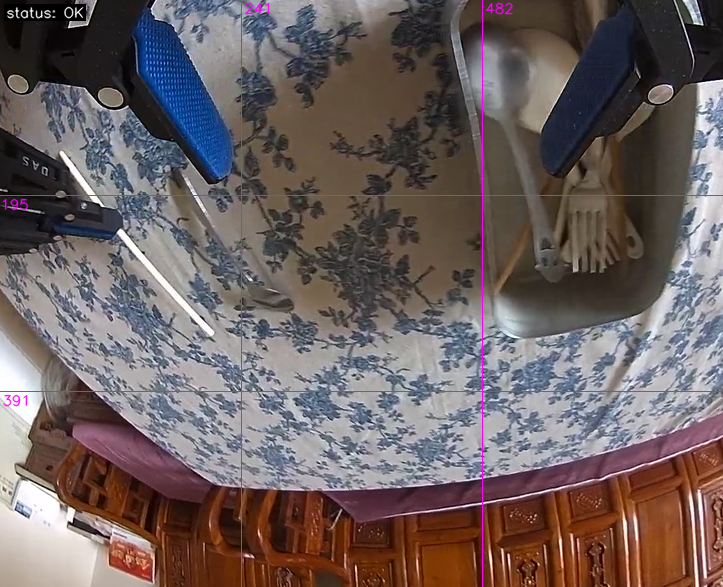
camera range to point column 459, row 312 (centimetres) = 29
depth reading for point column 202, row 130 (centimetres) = 9
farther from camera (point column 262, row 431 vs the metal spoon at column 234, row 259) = point column 262, row 431
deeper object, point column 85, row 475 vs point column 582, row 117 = point column 85, row 475
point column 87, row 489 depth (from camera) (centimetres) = 96
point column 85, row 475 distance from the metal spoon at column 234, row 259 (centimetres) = 130
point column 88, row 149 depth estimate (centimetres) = 21
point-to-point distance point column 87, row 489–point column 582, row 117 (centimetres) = 154
